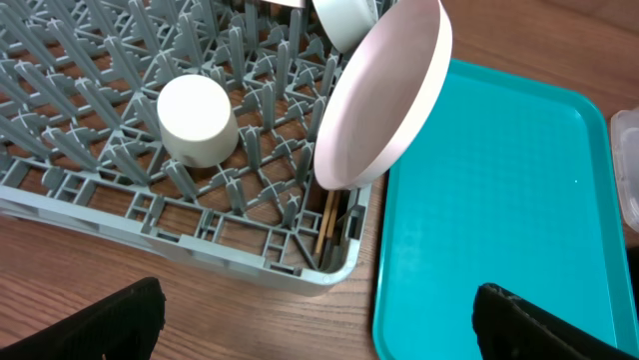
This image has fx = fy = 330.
Let me know the depth of the surface at <603, 32>.

21.8 inches

Can you tell how far the surface at <440, 184> is from the camera?

15.8 inches

What depth does the camera see the surface at <92, 337> at?

2.6 inches

So how far away from us is the surface at <49, 295> in this picture?

11.9 inches

I need the actual distance from the surface at <141, 151> to the surface at <161, 294>, not the on-screen one.

11.9 inches

